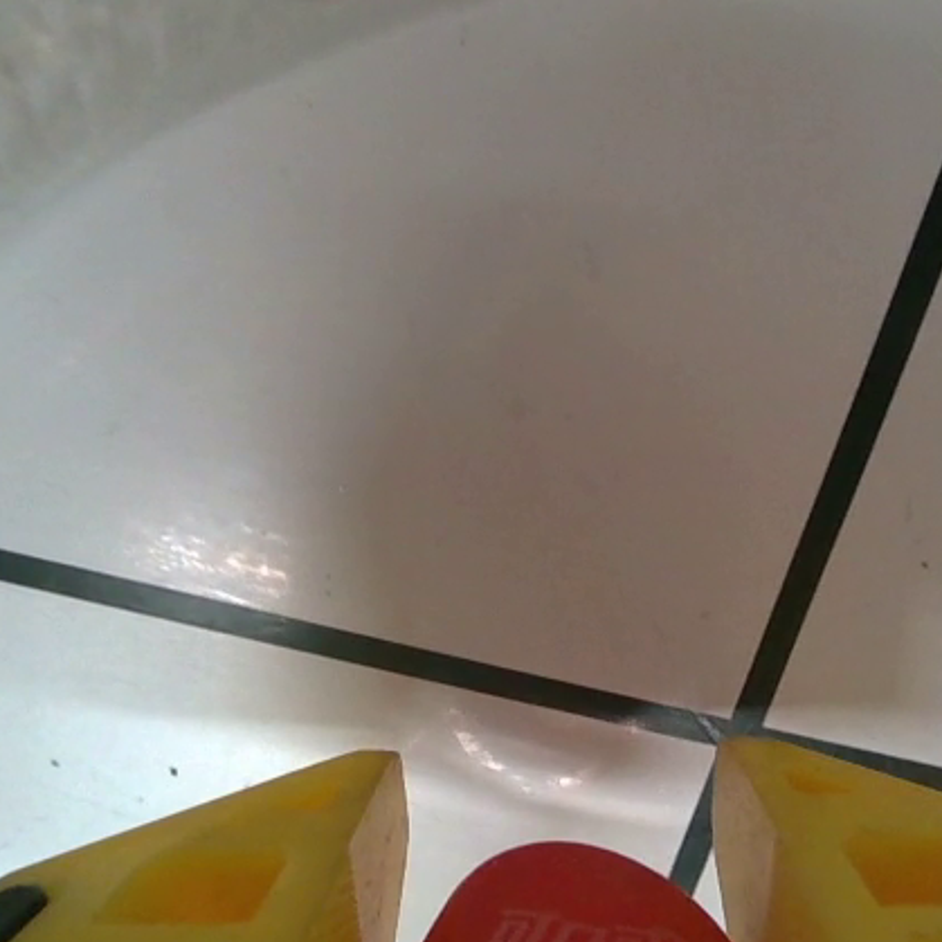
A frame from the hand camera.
Input: I need to know whether the red bottle cap at 583,938 is less than 2 inches from the hand's fingertips. Yes or no?
Output: Yes
